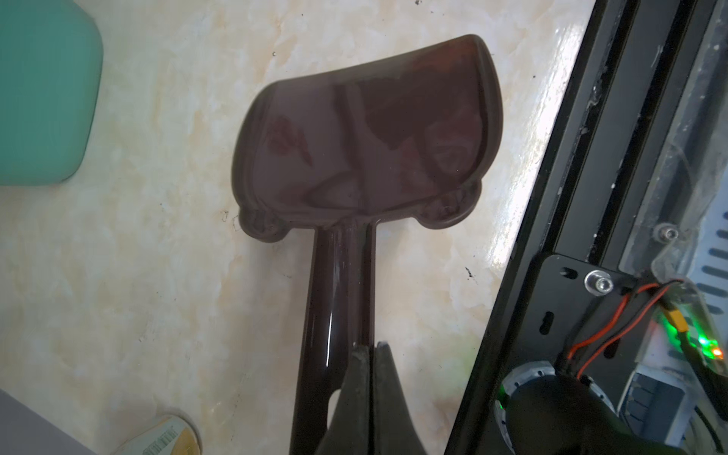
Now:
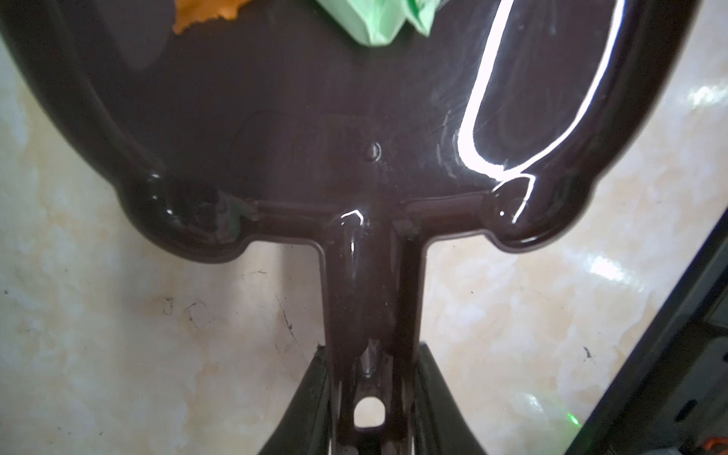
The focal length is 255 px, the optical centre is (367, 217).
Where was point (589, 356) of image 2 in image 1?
[471, 276]
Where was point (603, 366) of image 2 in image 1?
[484, 287]
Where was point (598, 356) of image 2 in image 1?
[477, 277]
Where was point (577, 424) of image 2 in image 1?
[474, 341]
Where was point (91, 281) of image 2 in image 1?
[196, 200]
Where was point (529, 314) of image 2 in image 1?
[422, 237]
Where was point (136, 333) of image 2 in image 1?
[207, 231]
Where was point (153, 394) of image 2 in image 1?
[206, 274]
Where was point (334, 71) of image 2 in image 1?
[301, 92]
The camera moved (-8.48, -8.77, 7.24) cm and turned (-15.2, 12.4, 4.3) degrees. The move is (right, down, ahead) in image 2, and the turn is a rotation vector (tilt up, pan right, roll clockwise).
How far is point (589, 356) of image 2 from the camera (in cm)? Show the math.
Same point in image 1: (471, 276)
Lens distortion: small, but non-square pixels can throw off triangulation
Depth: about 13.9 cm
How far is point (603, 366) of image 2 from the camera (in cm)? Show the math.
Same point in image 1: (484, 287)
Lens distortion: small, but non-square pixels can throw off triangulation
Depth: about 14.1 cm
